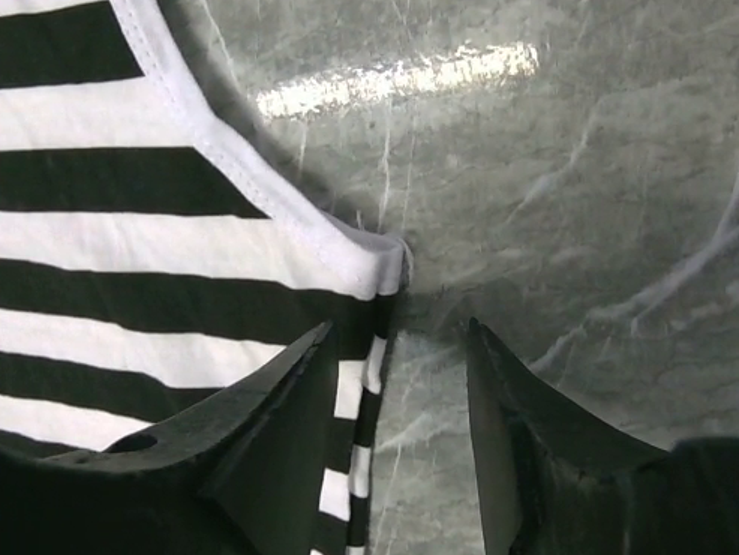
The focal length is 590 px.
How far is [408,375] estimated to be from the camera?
0.533ft

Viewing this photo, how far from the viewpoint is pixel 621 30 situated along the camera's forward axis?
0.113 metres

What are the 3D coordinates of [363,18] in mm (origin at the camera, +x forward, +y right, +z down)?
(135, -1, -60)

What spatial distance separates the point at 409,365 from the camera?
16.1 centimetres

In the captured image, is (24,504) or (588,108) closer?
(24,504)

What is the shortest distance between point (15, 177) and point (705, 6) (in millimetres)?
202

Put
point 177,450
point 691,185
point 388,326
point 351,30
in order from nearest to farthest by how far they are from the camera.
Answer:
point 177,450 < point 691,185 < point 351,30 < point 388,326

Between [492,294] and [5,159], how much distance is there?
6.42 inches

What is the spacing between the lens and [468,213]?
0.459 ft

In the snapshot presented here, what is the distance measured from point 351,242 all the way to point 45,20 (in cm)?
10.9

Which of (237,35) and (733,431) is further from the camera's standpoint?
(237,35)

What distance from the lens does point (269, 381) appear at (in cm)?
10.6

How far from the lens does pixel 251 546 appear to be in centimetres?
8.1

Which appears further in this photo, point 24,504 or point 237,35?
point 237,35

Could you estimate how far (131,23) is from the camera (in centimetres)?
15.4

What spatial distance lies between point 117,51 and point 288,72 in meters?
0.050

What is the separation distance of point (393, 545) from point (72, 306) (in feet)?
0.437

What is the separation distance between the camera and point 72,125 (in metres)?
0.181

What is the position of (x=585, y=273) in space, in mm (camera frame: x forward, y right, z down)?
(132, 50, -1)

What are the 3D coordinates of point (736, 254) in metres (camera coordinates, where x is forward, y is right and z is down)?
(0.117, 0.077, -0.005)

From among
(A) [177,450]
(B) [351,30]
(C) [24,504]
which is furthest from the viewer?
(B) [351,30]

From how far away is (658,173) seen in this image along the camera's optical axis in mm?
119

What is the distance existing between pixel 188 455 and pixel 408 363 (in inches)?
3.76
